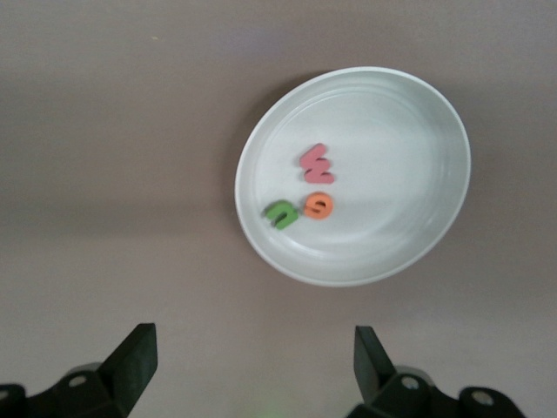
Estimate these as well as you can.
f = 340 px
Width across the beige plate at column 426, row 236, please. 198 millimeters.
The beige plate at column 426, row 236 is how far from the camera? 319 millimeters.
